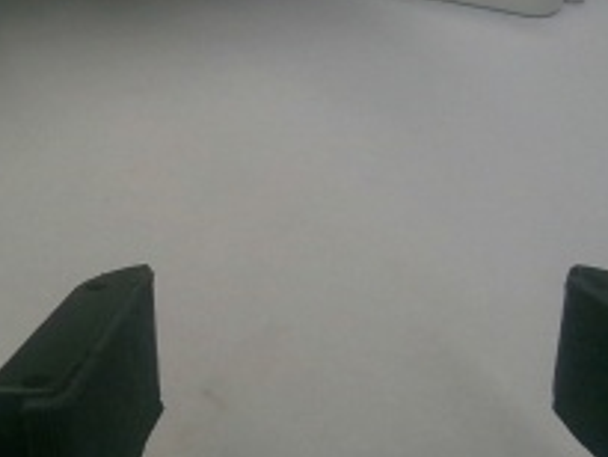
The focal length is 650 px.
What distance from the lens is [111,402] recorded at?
0.250 ft

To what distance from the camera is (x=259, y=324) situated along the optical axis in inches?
7.50

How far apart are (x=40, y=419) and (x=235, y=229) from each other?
0.508ft

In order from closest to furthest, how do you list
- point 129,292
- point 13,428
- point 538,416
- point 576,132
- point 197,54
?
1. point 13,428
2. point 129,292
3. point 538,416
4. point 576,132
5. point 197,54

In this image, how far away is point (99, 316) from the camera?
0.268 ft

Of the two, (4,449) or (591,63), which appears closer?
(4,449)

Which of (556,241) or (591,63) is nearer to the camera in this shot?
(556,241)

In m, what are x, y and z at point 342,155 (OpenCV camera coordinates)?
(0.014, -0.027, 0.249)

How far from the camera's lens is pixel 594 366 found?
0.311 ft

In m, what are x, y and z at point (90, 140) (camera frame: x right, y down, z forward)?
(-0.081, -0.033, 0.245)

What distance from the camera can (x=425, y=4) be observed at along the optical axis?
13.40 inches

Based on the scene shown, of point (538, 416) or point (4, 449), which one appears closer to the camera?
point (4, 449)

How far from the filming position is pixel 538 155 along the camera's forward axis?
25.7cm

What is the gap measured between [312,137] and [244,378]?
11.2 centimetres

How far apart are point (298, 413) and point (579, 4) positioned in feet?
0.938

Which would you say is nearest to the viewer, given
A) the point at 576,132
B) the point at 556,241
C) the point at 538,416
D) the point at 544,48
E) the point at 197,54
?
the point at 538,416

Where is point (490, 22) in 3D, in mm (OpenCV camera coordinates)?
(93, -103, 331)

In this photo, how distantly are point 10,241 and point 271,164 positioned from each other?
9.5 centimetres

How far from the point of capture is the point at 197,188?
23.1cm

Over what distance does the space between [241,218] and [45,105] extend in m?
0.102

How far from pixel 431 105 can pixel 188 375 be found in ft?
0.529

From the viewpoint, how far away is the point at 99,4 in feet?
1.051

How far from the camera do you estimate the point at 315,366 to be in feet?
0.594
